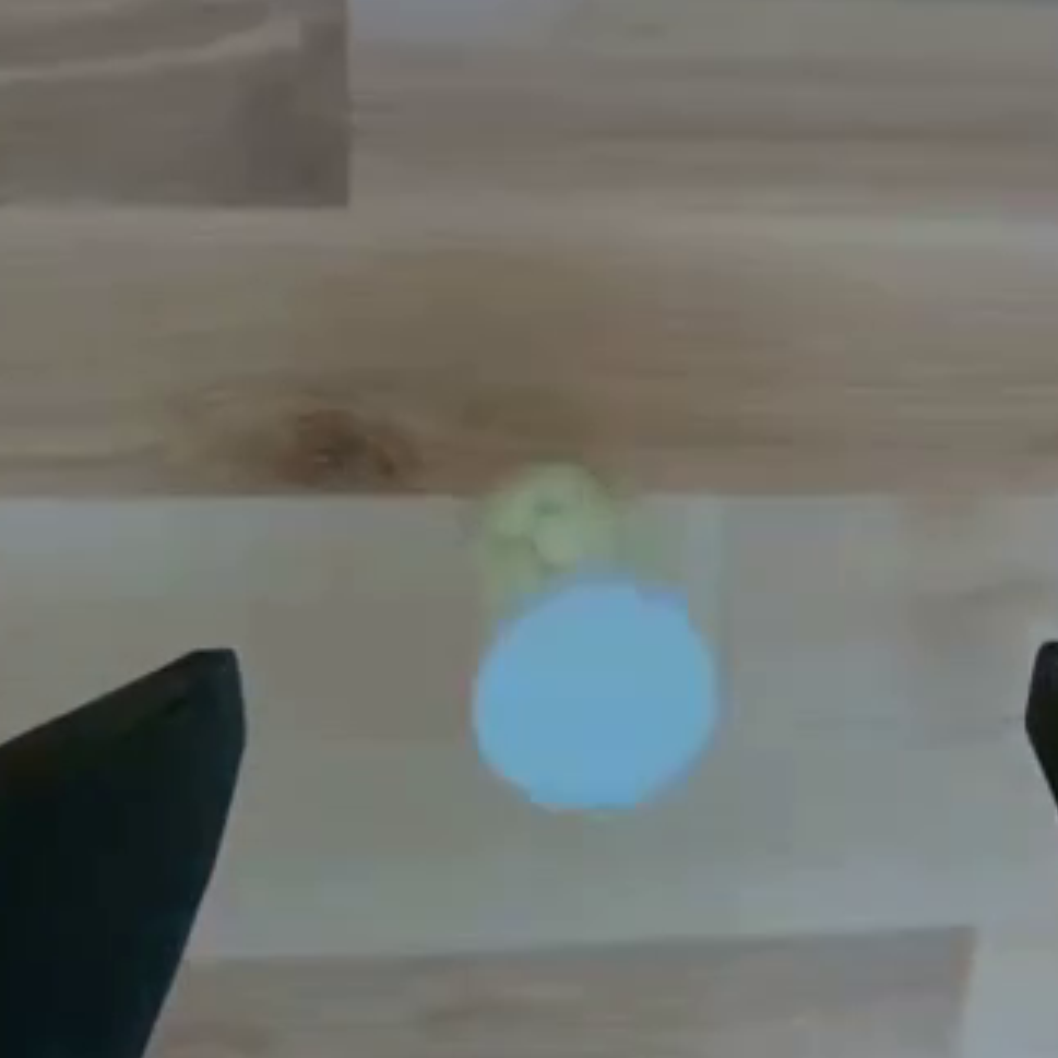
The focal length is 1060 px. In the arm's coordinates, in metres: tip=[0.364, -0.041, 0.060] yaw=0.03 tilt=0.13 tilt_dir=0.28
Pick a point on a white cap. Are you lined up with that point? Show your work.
White cap: at (597, 692)
Spot straight below the gripper: (633, 683)
Offset right in the picture ≈ -0.004 m
Offset up in the picture ≈ -0.001 m
Picture right, in the arm's axes = (cos(yaw), sin(yaw)) = (cos(0.03), sin(0.03)) = (1.000, 0.030)
Picture up, in the arm's axes = (-sin(yaw), cos(yaw)) = (-0.030, 1.000)
Move = offset right · picture right + offset up · picture up = -0.004 · (1.000, 0.030) + (-0.001) · (-0.030, 1.000) = (-0.004, -0.001) m
Goal = tip + move = (0.364, -0.041) + (-0.004, -0.001) = (0.360, -0.042) m
Length of the move = √((-0.004)² + (-0.001)²) = 0.004 m
Lined up (within 0.02 m)? 0.004 < 0.02, so yes
